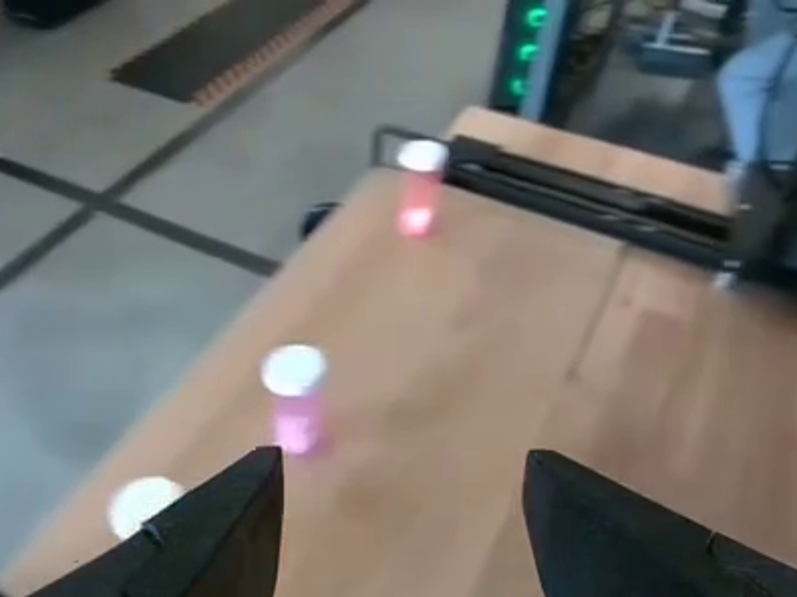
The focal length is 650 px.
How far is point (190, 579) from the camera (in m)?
0.063
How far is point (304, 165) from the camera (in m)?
2.253
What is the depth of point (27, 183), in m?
2.166
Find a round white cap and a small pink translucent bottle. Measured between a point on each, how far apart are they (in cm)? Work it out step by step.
Round white cap: at (147, 493), depth ≈ 25.9 cm
Small pink translucent bottle: at (296, 362), depth ≈ 30.5 cm
Difference in the image plane ≈ 7.6 cm
Depth difference = 30.5 − 25.9 = 4.6 cm
Total distance = √(difference in the image plane² + depth difference²) = √(7.6² + 4.6²) = 8.9 cm
